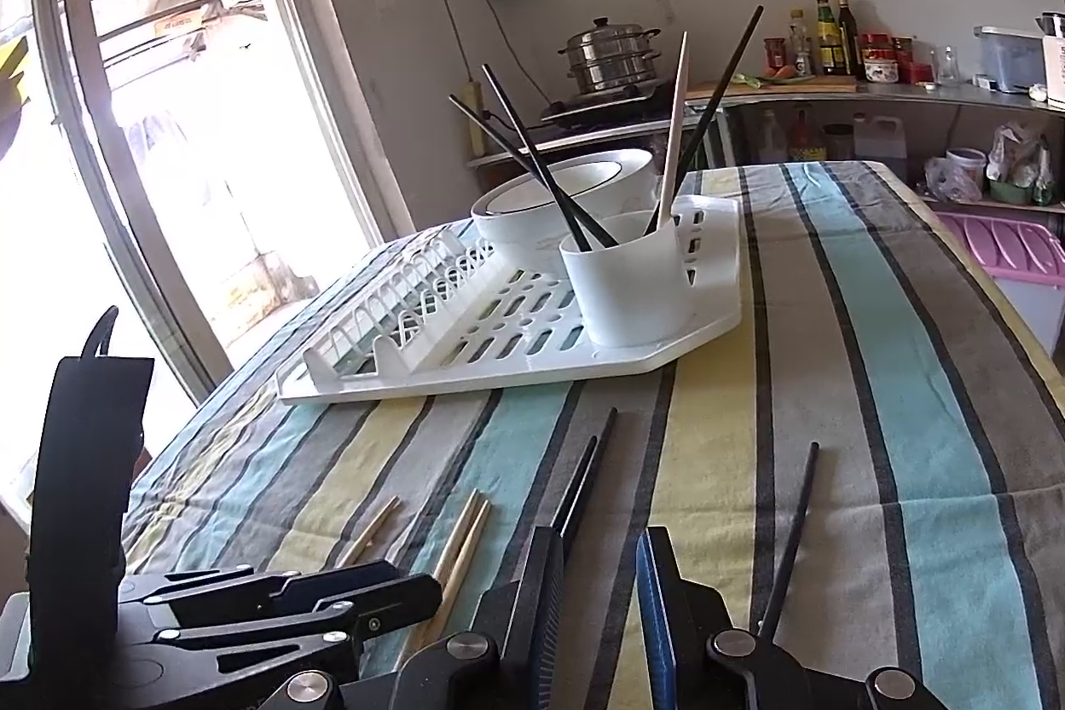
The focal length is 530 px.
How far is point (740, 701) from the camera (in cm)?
7.0
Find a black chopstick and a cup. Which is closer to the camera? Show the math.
Black chopstick: at (587, 219), depth ≈ 30.9 cm
Cup: at (633, 292), depth ≈ 27.9 cm
Compare the depths: 27.9 < 30.9
Closer: cup
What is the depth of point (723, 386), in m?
0.268
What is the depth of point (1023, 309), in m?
0.957
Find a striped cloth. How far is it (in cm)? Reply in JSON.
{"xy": [975, 550], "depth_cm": 15.4}
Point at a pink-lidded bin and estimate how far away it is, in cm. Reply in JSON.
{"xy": [1027, 262], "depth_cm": 93.1}
